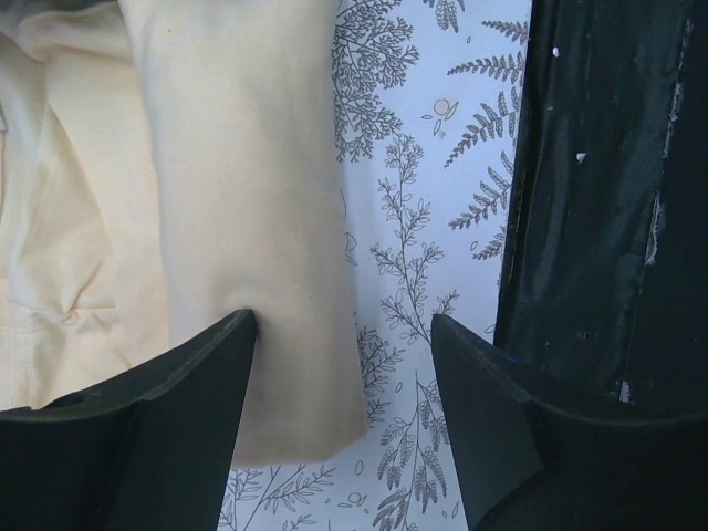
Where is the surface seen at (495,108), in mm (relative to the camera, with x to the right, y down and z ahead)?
(72, -77, 206)

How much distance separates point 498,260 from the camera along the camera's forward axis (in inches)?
8.43

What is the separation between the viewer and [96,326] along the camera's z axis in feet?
0.658

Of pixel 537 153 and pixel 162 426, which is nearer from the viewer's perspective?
pixel 162 426

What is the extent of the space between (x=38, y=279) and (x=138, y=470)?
0.169m

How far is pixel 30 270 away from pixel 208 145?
0.108m

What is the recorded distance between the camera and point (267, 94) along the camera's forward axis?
0.165 meters

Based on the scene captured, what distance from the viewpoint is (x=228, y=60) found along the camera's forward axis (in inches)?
6.40

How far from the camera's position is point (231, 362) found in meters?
0.122

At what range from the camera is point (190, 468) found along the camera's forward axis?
91 millimetres

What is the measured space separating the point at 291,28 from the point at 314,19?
0.011 m

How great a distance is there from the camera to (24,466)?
49 mm

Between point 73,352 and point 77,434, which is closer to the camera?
point 77,434

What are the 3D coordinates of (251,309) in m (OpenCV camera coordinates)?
(-0.034, 0.015, 0.159)

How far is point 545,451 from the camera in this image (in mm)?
66

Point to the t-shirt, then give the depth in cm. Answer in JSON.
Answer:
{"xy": [222, 199], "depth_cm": 16.5}

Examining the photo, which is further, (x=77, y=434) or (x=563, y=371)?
(x=563, y=371)

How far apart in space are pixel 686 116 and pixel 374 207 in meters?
0.160
